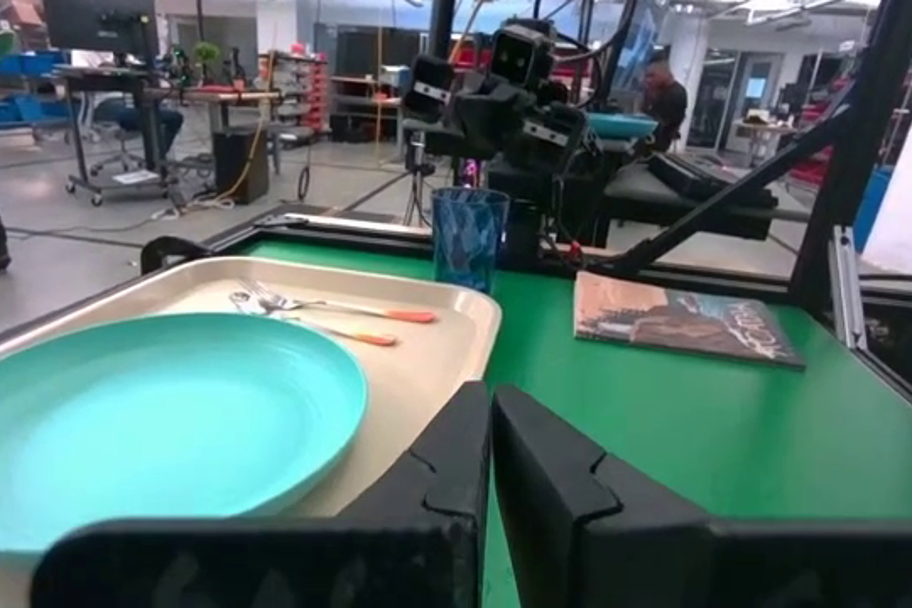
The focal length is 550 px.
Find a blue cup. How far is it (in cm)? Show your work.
Pixel: (468, 210)
Edges: (433, 232), (498, 243)
Size in pixels = √((498 − 433)² + (243 − 232)²) = 66 px
Actual size ≈ 7.3 cm
Depth = focal length × actual size / size in pixels = 550 × 7.3 / 66 = 60.8 cm
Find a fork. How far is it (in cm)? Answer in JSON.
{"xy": [271, 298], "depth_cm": 58.1}
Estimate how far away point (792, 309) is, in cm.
65.7
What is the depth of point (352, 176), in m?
5.10
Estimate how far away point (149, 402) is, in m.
0.39
